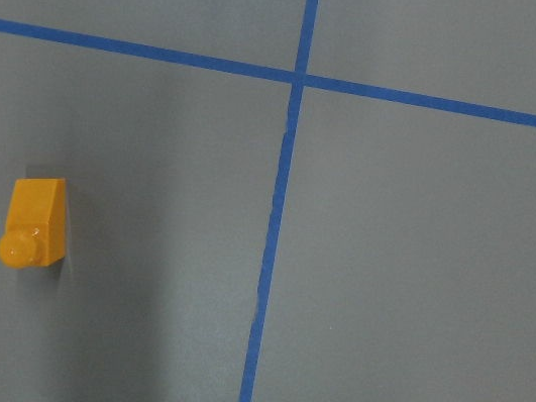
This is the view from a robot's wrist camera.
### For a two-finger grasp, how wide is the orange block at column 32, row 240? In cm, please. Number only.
4.2

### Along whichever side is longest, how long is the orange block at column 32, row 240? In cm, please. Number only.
6.7

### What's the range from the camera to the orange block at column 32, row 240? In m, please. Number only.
0.327

